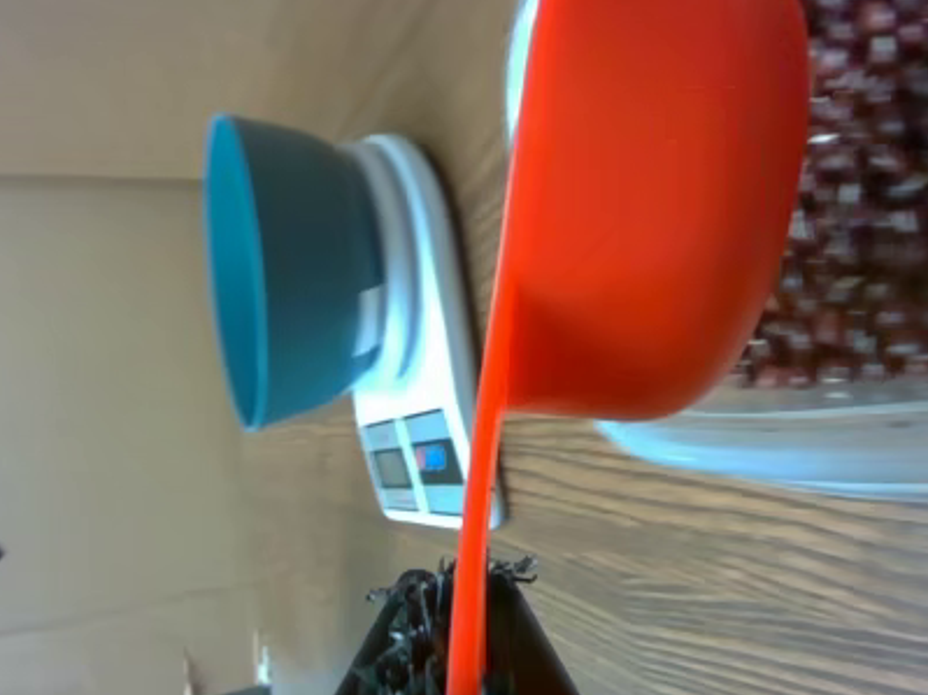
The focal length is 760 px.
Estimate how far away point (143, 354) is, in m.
1.084
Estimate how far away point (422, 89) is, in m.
0.409
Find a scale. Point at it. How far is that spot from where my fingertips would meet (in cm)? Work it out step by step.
Where the fingertips would meet: pixel (473, 613), depth ≈ 9.5 cm
Scale: pixel (417, 387), depth ≈ 39.2 cm
Ahead = object depth - fingertip depth = 39.2 - 9.5 = 29.7 cm
Right of the fingertips ≈ -3.0 cm
Down from the fingertips ≈ -0.8 cm
Total distance = sqrt(ahead^2 + right^2 + down^2) = sqrt(29.7^2 + (-3.0)^2 + (-0.8)^2) = 29.9 cm
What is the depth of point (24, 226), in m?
1.018
